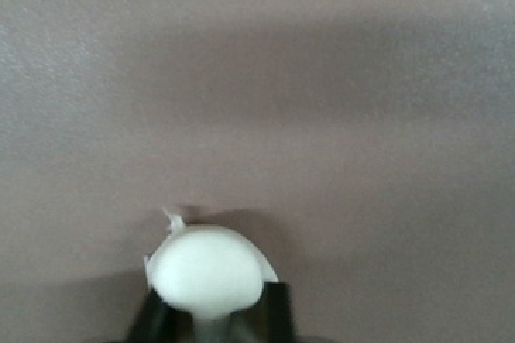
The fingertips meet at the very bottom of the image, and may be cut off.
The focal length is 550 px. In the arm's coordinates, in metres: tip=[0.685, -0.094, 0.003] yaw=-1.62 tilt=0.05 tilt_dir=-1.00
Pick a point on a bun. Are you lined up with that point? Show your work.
Bun: at (205, 270)
Going straight down, the gripper lands at: (217, 334)
Gap right in the image ≈ -0.002 m
Gap up in the image ≈ 0.025 m
Image right, in the arm's axes = (cos(yaw), sin(yaw)) = (cos(-1.62), sin(-1.62)) = (-0.049, -0.999)
Image up, in the arm's axes = (-sin(yaw), cos(yaw)) = (0.999, -0.049)
Move = gap right × image right + gap up × image up = -0.002 × (-0.049, -0.999) + 0.025 × (0.999, -0.049) = (0.025, 0.001) m
Target = tip + move = (0.685, -0.094) + (0.025, 0.001) = (0.710, -0.093) m
Length of the move = √(0.025² + 0.001²) = 0.025 m
Lined up (within 0.02 m)? 0.025 ≥ 0.02, so no
